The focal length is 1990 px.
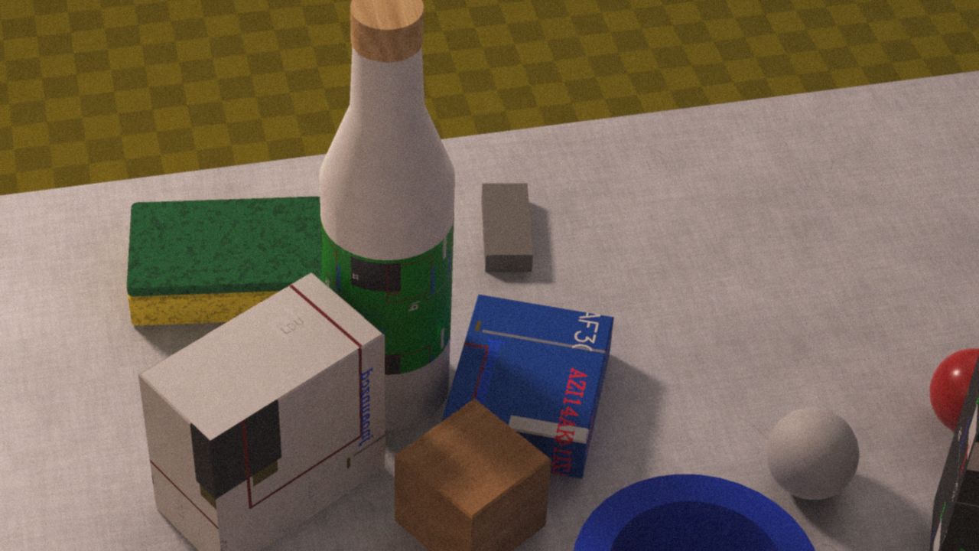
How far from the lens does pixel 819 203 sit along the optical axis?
42.61 inches

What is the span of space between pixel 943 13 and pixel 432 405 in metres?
1.776

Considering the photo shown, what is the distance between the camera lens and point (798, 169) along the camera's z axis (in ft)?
3.613

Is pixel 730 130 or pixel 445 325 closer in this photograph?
pixel 445 325

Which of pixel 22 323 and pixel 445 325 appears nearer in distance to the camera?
pixel 445 325

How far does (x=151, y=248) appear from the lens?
3.282 feet

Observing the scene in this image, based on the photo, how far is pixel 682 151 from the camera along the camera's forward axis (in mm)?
1108

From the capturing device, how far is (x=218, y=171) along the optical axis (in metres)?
1.084

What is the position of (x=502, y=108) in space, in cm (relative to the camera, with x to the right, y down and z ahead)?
(1.6, -20.2, 241.3)

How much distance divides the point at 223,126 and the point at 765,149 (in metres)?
1.349

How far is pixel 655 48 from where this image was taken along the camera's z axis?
8.219ft

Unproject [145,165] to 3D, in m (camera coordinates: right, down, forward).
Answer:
(-0.400, -0.128, 2.319)

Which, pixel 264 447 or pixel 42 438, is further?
pixel 42 438

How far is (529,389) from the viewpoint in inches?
37.12

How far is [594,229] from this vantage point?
106.2cm

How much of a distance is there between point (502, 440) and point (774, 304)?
0.204m

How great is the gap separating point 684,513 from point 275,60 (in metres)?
1.664
